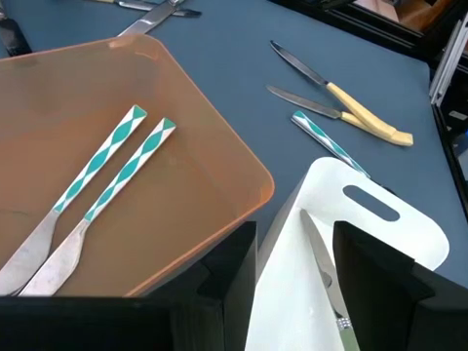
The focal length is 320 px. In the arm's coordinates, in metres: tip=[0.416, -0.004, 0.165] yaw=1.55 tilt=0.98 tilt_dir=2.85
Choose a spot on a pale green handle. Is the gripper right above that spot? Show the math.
Pale green handle: at (136, 116)
Going straight down, the gripper lands at: (197, 318)
Error right in the picture ≈ -0.081 m
Error up in the picture ≈ 0.167 m
Picture right, in the arm's axes = (cos(yaw), sin(yaw)) = (cos(1.55), sin(1.55)) = (0.021, 1.000)
Picture up, in the arm's axes = (-sin(yaw), cos(yaw)) = (-1.000, 0.021)
Move = error right × picture right + error up × picture up = -0.081 × (0.021, 1.000) + 0.167 × (-1.000, 0.021) = (-0.169, -0.077) m
Target = tip + move = (0.416, -0.004) + (-0.169, -0.077) = (0.247, -0.081) m
Length of the move = √((-0.169)² + (-0.077)²) = 0.186 m
Lined up (within 0.02 m)? 0.186 ≥ 0.02, so no
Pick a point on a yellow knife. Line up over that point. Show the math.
Yellow knife: at (373, 125)
Going straight down, the gripper lands at: (197, 318)
Error right in the picture ≈ 0.201 m
Error up in the picture ≈ 0.246 m
Picture right, in the arm's axes = (cos(yaw), sin(yaw)) = (cos(1.55), sin(1.55)) = (0.021, 1.000)
Picture up, in the arm's axes = (-sin(yaw), cos(yaw)) = (-1.000, 0.021)
Move = error right × picture right + error up × picture up = 0.201 × (0.021, 1.000) + 0.246 × (-1.000, 0.021) = (-0.242, 0.206) m
Target = tip + move = (0.416, -0.004) + (-0.242, 0.206) = (0.174, 0.202) m
Length of the move = √((-0.242)² + 0.206²) = 0.318 m
Lined up before moving (within 0.02 m)? 0.318 ≥ 0.02, so no
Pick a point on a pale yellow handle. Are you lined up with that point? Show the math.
Pale yellow handle: at (402, 137)
Going straight down, the gripper lands at: (197, 318)
Error right in the picture ≈ 0.249 m
Error up in the picture ≈ 0.241 m
Picture right, in the arm's axes = (cos(yaw), sin(yaw)) = (cos(1.55), sin(1.55)) = (0.021, 1.000)
Picture up, in the arm's axes = (-sin(yaw), cos(yaw)) = (-1.000, 0.021)
Move = error right × picture right + error up × picture up = 0.249 × (0.021, 1.000) + 0.241 × (-1.000, 0.021) = (-0.236, 0.254) m
Target = tip + move = (0.416, -0.004) + (-0.236, 0.254) = (0.180, 0.250) m
Length of the move = √((-0.236)² + 0.254²) = 0.347 m
Lined up (within 0.02 m)? 0.347 ≥ 0.02, so no
